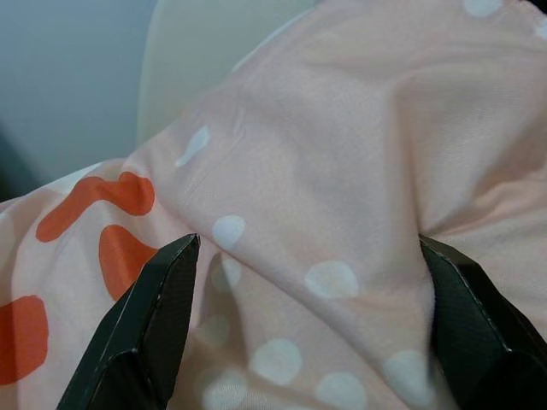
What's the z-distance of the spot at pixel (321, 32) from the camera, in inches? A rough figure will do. 5in
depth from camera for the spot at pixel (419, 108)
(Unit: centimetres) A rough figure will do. 10cm
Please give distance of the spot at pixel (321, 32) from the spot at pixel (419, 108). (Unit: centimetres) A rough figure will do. 6cm
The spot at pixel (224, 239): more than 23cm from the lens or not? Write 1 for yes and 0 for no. 0
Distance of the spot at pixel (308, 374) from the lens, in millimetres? 95mm
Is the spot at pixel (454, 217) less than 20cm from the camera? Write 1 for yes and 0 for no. 1
